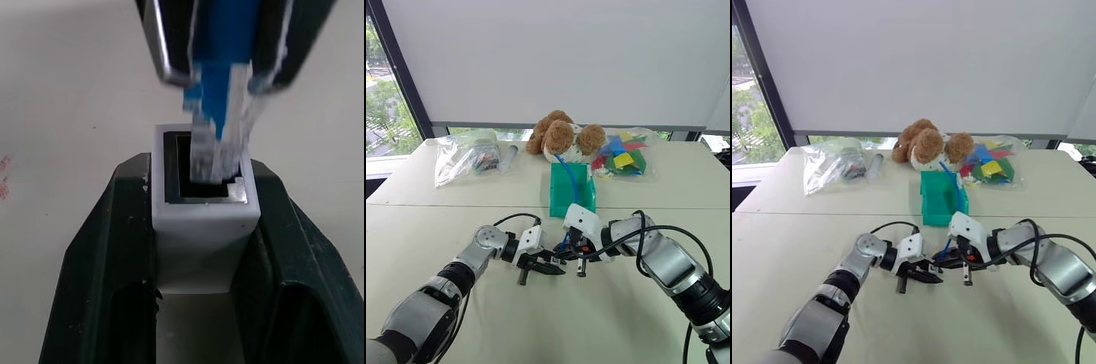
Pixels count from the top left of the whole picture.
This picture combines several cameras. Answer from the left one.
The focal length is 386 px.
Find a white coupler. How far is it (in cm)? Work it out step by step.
Location: (206, 225)
Opposite edges: (151, 209), (259, 209)
Apparent span = 259 − 151 = 108 px
Actual span ≈ 1.8 cm
Distance = focal length × actual span / apparent span = 386 × 1.8 / 108 = 6.4 cm
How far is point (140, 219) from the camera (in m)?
0.07
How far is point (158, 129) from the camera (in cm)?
8.1
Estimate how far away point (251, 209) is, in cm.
6.5
